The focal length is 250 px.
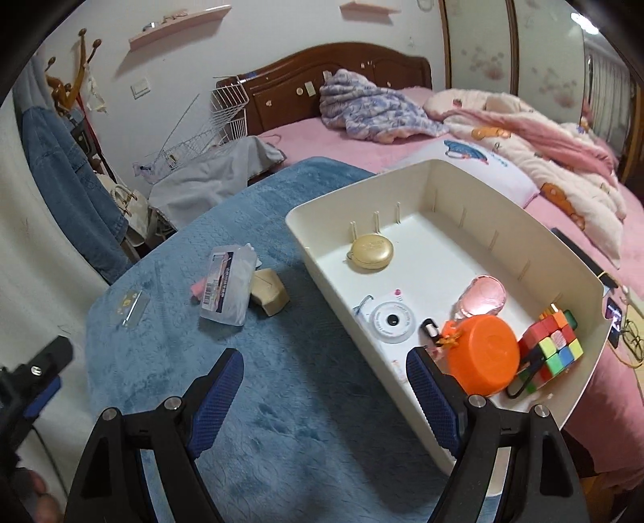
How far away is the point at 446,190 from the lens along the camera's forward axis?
31.3 cm

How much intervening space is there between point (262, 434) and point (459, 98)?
1.847 m

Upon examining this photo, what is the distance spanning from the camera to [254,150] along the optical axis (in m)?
0.850

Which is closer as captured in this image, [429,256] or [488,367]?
[488,367]

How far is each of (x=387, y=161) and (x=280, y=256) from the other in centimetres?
61.1

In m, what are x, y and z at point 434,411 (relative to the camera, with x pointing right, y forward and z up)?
(0.040, 0.077, -0.047)

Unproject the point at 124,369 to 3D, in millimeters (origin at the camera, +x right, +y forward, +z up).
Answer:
(-300, 263, -126)

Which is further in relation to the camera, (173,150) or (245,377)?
(173,150)

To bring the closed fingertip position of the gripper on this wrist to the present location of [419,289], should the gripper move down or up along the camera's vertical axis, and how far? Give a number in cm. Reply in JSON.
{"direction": "up", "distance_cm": 3.0}

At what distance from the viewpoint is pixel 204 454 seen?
0.190 meters

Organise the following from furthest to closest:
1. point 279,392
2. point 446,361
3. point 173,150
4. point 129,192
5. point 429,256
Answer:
point 173,150 → point 129,192 → point 429,256 → point 279,392 → point 446,361

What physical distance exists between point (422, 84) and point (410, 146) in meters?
1.377

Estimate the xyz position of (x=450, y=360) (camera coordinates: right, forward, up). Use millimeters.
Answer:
(108, 190, -66)

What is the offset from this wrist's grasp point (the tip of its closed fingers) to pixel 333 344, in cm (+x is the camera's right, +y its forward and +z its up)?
(0.7, 12.2, -2.6)

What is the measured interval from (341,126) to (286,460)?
118.2cm

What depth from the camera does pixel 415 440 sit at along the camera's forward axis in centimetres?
17.7

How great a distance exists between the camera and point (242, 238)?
1.274ft

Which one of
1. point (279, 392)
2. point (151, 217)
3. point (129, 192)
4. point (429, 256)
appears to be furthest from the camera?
point (151, 217)

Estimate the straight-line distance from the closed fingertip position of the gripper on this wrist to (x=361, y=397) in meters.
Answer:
0.113

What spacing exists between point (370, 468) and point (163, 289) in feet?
1.271

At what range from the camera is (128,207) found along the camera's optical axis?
0.663 meters

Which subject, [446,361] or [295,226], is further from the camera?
[295,226]

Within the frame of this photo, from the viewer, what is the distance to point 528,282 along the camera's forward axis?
0.241 metres

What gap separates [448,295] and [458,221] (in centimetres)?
13.5

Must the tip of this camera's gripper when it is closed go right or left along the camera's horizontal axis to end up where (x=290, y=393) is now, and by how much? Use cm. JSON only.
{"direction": "left", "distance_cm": 3.6}

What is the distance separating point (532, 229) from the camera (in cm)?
20.8

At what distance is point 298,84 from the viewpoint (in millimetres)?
1014
